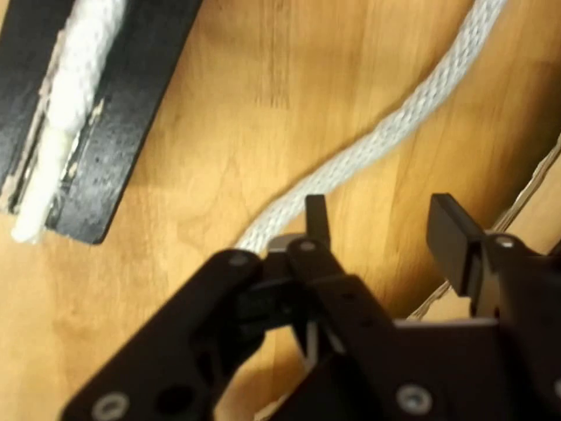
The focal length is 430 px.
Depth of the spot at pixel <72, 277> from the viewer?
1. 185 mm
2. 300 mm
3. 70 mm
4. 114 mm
2. 300 mm

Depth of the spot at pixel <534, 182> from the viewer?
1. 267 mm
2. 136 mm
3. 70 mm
1. 267 mm

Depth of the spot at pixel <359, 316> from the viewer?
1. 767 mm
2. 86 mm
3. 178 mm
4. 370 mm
2. 86 mm

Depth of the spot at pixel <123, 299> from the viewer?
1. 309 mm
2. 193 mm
1. 309 mm

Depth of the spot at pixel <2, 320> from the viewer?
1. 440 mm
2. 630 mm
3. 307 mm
3. 307 mm

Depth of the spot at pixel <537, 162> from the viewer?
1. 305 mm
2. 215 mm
1. 305 mm

